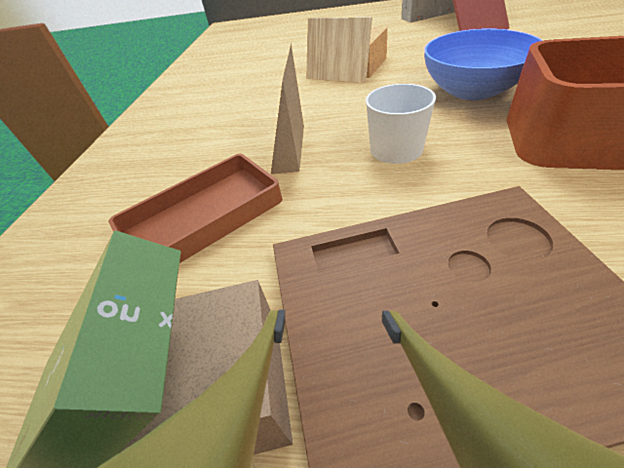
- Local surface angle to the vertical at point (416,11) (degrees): 1 deg
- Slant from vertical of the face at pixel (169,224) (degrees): 90 deg
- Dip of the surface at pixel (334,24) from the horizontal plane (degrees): 70 deg
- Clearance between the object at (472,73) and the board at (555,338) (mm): 141 millimeters
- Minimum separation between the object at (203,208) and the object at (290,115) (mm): 13 millimeters
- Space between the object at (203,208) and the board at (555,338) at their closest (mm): 46 millimeters
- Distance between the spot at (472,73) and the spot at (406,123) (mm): 119 millimeters
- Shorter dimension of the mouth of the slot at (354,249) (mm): 26 millimeters
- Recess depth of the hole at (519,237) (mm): 4 millimeters
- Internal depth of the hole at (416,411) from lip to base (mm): 5 millimeters
